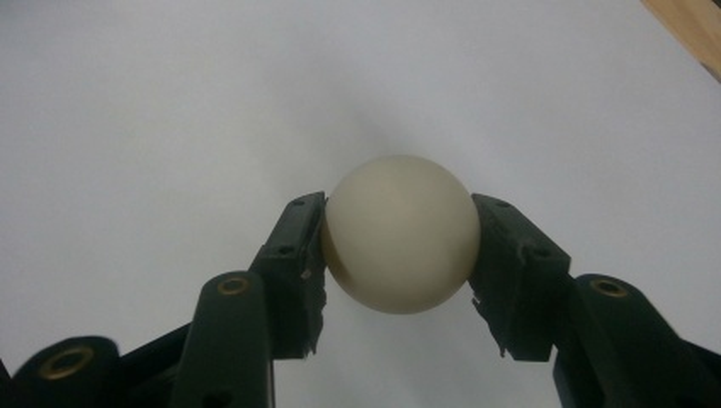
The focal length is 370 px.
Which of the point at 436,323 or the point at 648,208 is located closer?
the point at 436,323

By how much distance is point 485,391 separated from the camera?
0.723 feet

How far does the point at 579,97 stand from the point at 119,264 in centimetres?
33.4

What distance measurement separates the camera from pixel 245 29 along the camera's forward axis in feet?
0.844

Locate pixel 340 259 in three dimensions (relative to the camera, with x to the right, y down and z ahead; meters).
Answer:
(-0.004, 0.013, 0.088)

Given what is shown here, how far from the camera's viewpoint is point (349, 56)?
264 millimetres

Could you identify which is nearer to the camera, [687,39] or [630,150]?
[630,150]

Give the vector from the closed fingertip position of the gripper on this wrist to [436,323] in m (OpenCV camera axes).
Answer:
(0.038, 0.067, 0.114)

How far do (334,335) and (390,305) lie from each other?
0.463ft

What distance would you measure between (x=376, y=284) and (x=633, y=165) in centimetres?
28.1

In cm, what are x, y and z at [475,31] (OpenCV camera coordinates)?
(9.0, -13.4, 28.6)

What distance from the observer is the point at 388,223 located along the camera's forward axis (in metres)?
0.083

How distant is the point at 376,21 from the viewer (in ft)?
0.902

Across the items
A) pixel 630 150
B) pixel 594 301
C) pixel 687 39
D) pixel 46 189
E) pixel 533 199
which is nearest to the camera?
pixel 594 301

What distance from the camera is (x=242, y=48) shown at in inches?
9.96

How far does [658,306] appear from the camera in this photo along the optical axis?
25.0cm

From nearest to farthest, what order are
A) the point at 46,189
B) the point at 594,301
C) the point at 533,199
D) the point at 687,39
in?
1. the point at 594,301
2. the point at 46,189
3. the point at 533,199
4. the point at 687,39

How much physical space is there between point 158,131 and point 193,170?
0.034 metres

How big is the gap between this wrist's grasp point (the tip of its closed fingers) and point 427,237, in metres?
0.030

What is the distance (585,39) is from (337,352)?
0.307 metres

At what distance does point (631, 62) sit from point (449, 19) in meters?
0.155

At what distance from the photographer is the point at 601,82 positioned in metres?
0.290

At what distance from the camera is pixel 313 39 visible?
10.35 inches

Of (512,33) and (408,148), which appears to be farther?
(512,33)

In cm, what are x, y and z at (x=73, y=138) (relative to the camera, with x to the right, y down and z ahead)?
(-17.2, -3.9, 22.1)

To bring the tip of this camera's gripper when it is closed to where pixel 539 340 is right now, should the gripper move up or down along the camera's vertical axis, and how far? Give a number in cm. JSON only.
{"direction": "down", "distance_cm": 2.2}

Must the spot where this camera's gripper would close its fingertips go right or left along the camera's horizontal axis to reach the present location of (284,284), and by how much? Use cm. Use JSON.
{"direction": "left", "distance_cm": 2.4}
